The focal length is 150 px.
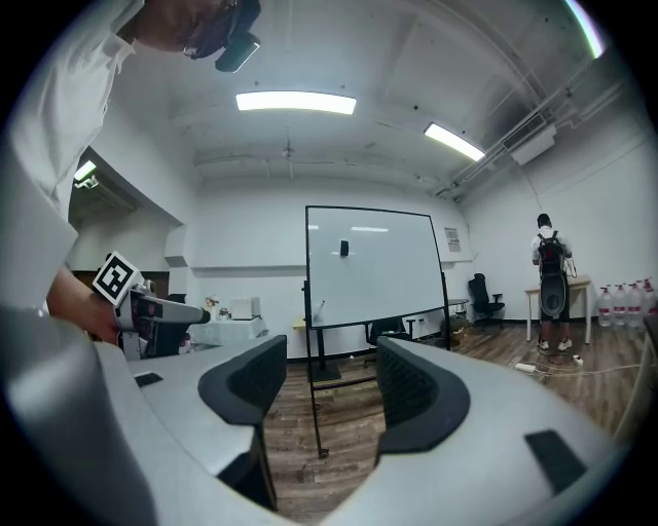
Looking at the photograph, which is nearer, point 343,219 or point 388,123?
point 343,219

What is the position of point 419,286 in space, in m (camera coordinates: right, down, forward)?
(0.762, 0.212, 1.220)

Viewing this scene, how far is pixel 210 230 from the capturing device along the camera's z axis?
7.169 ft

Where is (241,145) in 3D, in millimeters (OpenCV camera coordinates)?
(-1445, -1873, 1962)

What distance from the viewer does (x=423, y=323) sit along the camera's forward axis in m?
2.564

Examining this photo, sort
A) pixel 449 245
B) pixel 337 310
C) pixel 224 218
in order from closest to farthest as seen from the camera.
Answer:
pixel 337 310 < pixel 224 218 < pixel 449 245

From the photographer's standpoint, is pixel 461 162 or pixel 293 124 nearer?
pixel 293 124

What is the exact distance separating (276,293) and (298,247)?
788 millimetres

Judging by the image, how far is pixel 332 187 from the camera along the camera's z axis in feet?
8.846

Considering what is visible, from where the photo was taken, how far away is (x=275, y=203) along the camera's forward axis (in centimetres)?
245.3

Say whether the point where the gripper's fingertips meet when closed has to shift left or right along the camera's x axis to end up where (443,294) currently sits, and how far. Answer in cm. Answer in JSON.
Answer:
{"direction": "right", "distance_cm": 105.7}

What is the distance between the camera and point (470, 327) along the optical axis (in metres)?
2.323

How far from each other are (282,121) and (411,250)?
2399 mm

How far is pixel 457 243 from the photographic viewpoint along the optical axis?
9.838ft

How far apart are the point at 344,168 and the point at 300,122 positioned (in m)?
1.083

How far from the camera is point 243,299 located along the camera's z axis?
67.69 inches

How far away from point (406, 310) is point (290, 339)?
1.767m

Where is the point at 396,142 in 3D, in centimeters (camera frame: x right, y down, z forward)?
(110.6, -201.6, 214.2)

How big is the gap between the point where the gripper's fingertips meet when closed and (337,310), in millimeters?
996

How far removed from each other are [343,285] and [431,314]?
2.538m

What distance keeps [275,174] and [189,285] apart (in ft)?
7.780

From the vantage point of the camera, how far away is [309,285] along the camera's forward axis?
1.059m

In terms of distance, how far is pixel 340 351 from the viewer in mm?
2238

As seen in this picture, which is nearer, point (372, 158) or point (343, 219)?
point (343, 219)

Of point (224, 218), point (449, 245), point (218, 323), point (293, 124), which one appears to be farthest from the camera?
point (449, 245)

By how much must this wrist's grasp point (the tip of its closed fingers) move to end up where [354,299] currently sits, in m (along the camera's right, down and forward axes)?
(0.175, 0.221, 0.988)

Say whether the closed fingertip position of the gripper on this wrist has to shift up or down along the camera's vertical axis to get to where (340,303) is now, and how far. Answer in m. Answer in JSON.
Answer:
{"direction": "down", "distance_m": 0.244}
